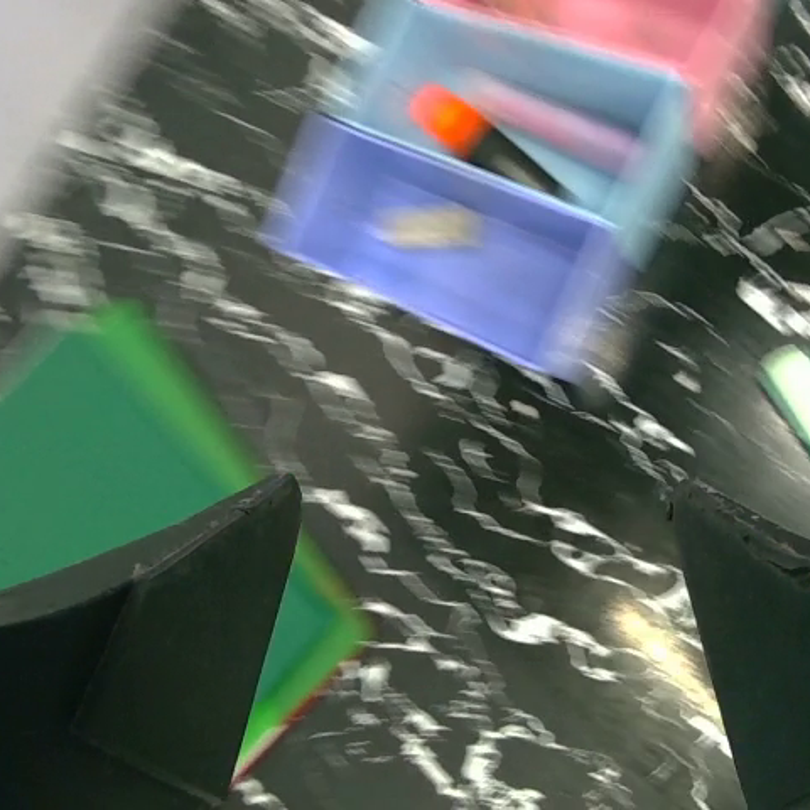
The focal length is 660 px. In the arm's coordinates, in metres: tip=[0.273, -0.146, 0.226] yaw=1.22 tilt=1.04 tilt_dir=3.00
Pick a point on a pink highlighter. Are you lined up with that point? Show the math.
Pink highlighter: pixel (604, 147)
Spot straight below the gripper: (620, 503)
Offset right in the picture ≈ -0.001 m
Offset up in the picture ≈ 0.190 m
Picture right, in the arm's axes = (cos(yaw), sin(yaw)) = (cos(1.22), sin(1.22)) = (0.344, 0.939)
Picture up, in the arm's axes = (-sin(yaw), cos(yaw)) = (-0.939, 0.344)
Move = offset right × picture right + offset up × picture up = -0.001 × (0.344, 0.939) + 0.190 × (-0.939, 0.344) = (-0.179, 0.064) m
Target = tip + move = (0.273, -0.146) + (-0.179, 0.064) = (0.094, -0.082) m
Length of the move = √((-0.179)² + 0.064²) = 0.190 m
Lined up (within 0.02 m)? 0.190 ≥ 0.02, so no
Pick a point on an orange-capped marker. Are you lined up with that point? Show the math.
Orange-capped marker: pixel (444, 113)
Spot straight below the gripper: (620, 503)
Offset right in the picture ≈ -0.098 m
Offset up in the picture ≈ 0.231 m
Picture right, in the arm's axes = (cos(yaw), sin(yaw)) = (cos(1.22), sin(1.22)) = (0.344, 0.939)
Picture up, in the arm's axes = (-sin(yaw), cos(yaw)) = (-0.939, 0.344)
Move = offset right × picture right + offset up × picture up = -0.098 × (0.344, 0.939) + 0.231 × (-0.939, 0.344) = (-0.251, -0.013) m
Target = tip + move = (0.273, -0.146) + (-0.251, -0.013) = (0.022, -0.159) m
Length of the move = √((-0.251)² + (-0.013)²) = 0.251 m
Lined up (within 0.02 m)? 0.251 ≥ 0.02, so no
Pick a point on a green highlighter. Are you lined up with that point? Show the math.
Green highlighter: pixel (797, 387)
Spot straight below the gripper: (620, 503)
Offset right in the picture ≈ 0.089 m
Offset up in the picture ≈ 0.057 m
Picture right, in the arm's axes = (cos(yaw), sin(yaw)) = (cos(1.22), sin(1.22)) = (0.344, 0.939)
Picture up, in the arm's axes = (-sin(yaw), cos(yaw)) = (-0.939, 0.344)
Move = offset right × picture right + offset up × picture up = 0.089 × (0.344, 0.939) + 0.057 × (-0.939, 0.344) = (-0.023, 0.103) m
Target = tip + move = (0.273, -0.146) + (-0.023, 0.103) = (0.250, -0.043) m
Length of the move = √((-0.023)² + 0.103²) = 0.106 m
Lined up (within 0.02 m)? 0.106 ≥ 0.02, so no
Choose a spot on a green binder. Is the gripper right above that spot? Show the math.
Green binder: pixel (98, 448)
Spot straight below the gripper: (620, 503)
Offset right in the picture ≈ -0.354 m
Offset up in the picture ≈ 0.033 m
Picture right, in the arm's axes = (cos(yaw), sin(yaw)) = (cos(1.22), sin(1.22)) = (0.344, 0.939)
Picture up, in the arm's axes = (-sin(yaw), cos(yaw)) = (-0.939, 0.344)
Move = offset right × picture right + offset up × picture up = -0.354 × (0.344, 0.939) + 0.033 × (-0.939, 0.344) = (-0.153, -0.321) m
Target = tip + move = (0.273, -0.146) + (-0.153, -0.321) = (0.120, -0.467) m
Length of the move = √((-0.153)² + (-0.321)²) = 0.356 m
Lined up (within 0.02 m)? 0.356 ≥ 0.02, so no
